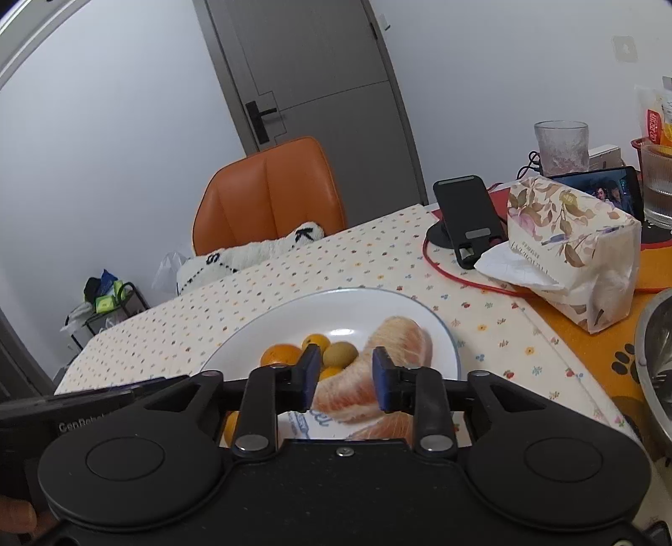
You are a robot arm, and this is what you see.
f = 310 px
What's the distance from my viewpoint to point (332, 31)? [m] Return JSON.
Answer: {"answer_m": 1.294}
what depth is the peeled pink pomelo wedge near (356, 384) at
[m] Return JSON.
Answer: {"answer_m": 0.194}
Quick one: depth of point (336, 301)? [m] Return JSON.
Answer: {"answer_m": 0.281}
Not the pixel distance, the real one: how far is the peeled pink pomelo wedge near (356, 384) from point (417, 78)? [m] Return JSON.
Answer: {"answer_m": 1.465}
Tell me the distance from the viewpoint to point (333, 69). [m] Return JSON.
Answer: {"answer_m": 1.393}
